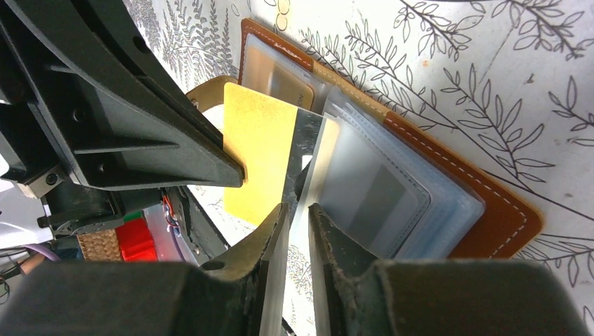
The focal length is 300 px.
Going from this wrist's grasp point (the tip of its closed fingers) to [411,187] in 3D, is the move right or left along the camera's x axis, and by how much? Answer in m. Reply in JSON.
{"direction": "right", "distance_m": 0.037}

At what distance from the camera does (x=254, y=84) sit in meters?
0.163

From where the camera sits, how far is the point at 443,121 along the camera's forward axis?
9.8 cm

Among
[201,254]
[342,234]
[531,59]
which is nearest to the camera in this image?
[531,59]

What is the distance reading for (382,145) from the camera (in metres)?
0.106

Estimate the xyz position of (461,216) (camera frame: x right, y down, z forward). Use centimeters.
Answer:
(4.7, 1.3, 8.9)

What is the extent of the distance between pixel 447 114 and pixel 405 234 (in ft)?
0.139

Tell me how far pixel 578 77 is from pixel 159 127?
149mm

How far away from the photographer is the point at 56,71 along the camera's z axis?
0.403ft

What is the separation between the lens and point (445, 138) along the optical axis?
3.92 inches

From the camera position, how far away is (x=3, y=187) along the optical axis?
333mm

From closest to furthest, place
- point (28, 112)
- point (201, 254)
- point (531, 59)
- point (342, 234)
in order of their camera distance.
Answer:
point (531, 59)
point (342, 234)
point (28, 112)
point (201, 254)

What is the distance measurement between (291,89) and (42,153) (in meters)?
0.122

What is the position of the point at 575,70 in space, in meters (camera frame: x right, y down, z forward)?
(0.064, -0.024, 0.070)

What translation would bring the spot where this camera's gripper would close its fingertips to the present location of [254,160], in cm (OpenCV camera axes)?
(-2.2, -2.4, 0.1)

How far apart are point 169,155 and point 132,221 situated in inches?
30.55

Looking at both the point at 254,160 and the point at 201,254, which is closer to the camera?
the point at 254,160

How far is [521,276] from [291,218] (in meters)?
0.137

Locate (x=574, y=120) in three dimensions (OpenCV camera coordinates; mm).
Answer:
(67, -12, 73)

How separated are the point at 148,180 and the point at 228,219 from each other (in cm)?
13.8

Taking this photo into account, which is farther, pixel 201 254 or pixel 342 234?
pixel 201 254

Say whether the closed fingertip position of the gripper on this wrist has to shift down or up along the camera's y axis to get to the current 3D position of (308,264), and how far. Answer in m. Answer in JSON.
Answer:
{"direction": "down", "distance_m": 0.042}

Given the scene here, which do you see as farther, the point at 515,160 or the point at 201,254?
the point at 201,254

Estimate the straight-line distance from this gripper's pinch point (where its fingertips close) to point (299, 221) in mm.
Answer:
18

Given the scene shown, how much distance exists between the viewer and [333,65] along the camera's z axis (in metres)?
0.128

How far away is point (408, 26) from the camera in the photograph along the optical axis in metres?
0.098

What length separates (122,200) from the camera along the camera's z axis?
0.417 m
